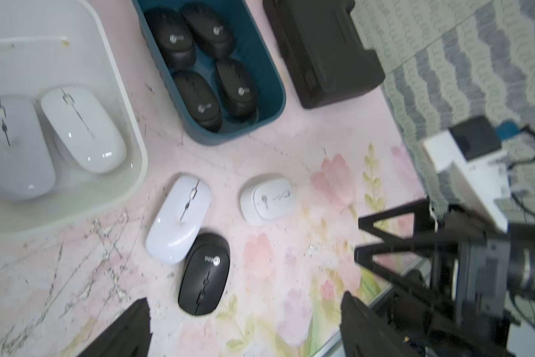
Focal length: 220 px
Operator: Quick question: up or down in the image to get the gripper away from the teal storage box at column 227, row 3?
Robot: Down
Operator: Hey, quick one: is the glossy white oval computer mouse at column 8, row 139 or the black mouse at column 208, row 260 closer to the gripper's fingertips?
Robot: The black mouse
Operator: What horizontal direction, left or right, takes the teal storage box at column 227, row 3 to the glossy white oval computer mouse at column 8, row 139 in this picture?
Robot: Left
Operator: Seen from the camera, does the glossy white oval computer mouse at column 8, row 139 have to move closer or farther to get over to the teal storage box at column 227, row 3?
Robot: Farther
